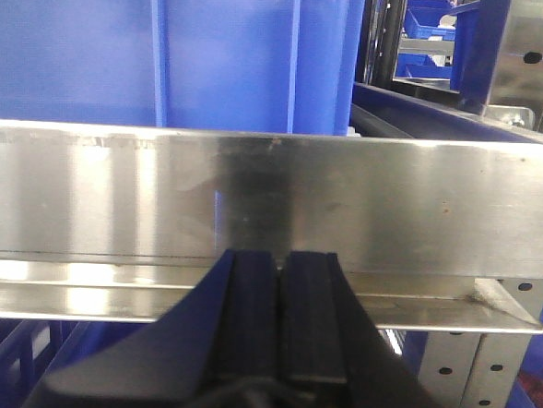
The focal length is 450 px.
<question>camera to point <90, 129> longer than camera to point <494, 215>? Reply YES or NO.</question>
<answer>NO</answer>
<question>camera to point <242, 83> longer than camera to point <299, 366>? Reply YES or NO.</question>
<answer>YES</answer>
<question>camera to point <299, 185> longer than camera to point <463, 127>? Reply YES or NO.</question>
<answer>NO</answer>
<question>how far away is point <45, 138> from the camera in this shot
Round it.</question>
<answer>21 centimeters</answer>
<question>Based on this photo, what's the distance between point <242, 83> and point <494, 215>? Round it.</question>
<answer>14 centimeters</answer>
